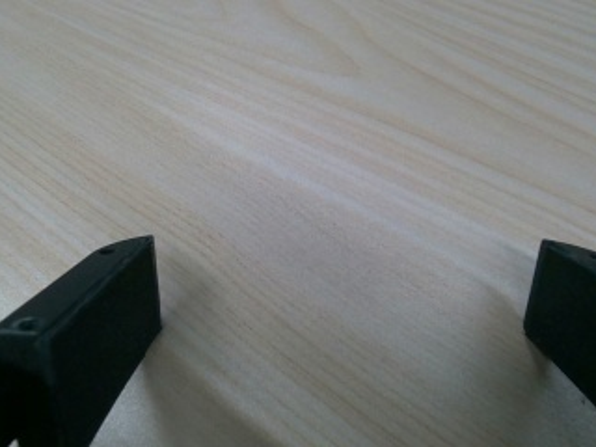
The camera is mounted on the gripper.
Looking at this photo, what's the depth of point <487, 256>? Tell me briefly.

Point <487, 256> appears at a camera distance of 107 mm.

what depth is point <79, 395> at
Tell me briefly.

Point <79, 395> appears at a camera distance of 59 mm.

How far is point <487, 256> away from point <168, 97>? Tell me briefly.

The direct distance between point <487, 256> and point <168, 97> works out to 109 mm.

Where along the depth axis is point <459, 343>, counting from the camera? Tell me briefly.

Point <459, 343> is at a depth of 96 mm.

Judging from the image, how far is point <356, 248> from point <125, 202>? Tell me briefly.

The Euclidean distance from point <356, 248> to point <125, 202> measures 66 mm.

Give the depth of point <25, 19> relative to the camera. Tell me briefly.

The estimated depth of point <25, 19> from the camera is 153 mm.

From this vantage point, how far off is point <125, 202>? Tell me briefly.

Point <125, 202> has a depth from the camera of 115 mm.

